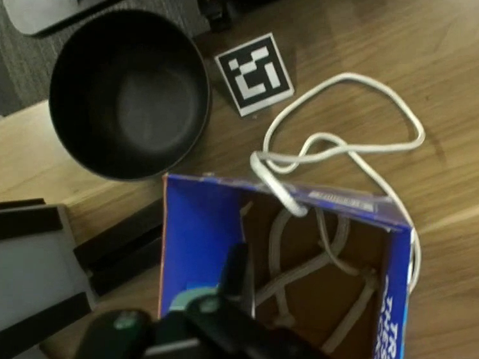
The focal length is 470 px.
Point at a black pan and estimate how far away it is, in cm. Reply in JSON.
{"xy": [128, 80], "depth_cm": 53.5}
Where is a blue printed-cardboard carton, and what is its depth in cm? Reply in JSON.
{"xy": [222, 210], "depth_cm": 35.1}
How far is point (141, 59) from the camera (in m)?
0.529
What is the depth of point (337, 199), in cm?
32.9
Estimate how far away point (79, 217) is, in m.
0.562
